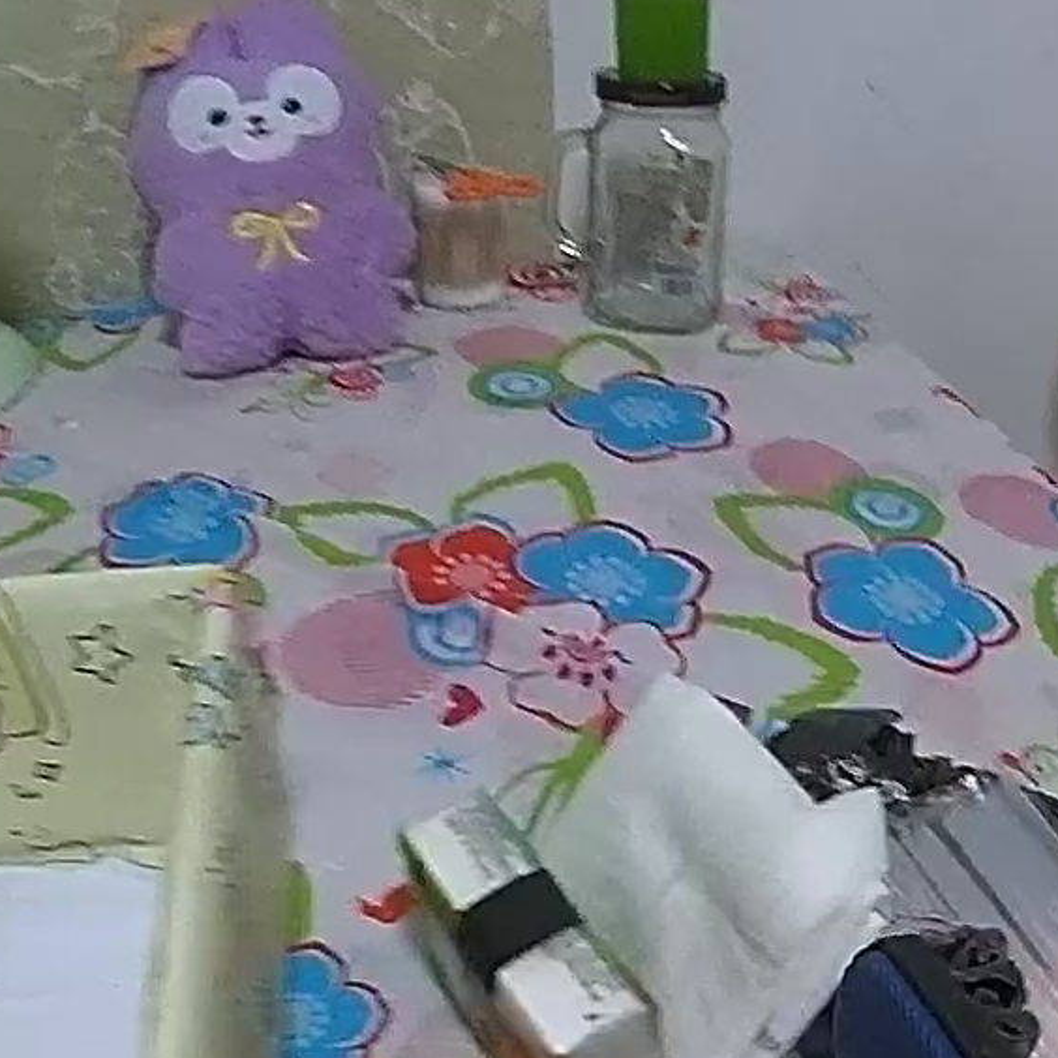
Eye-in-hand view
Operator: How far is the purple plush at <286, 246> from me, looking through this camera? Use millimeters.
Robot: 572 mm
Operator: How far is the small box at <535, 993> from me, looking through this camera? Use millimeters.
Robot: 217 mm
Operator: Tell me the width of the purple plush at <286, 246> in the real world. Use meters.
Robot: 0.125 m
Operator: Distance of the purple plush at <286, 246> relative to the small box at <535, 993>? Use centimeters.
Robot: 44.6 cm
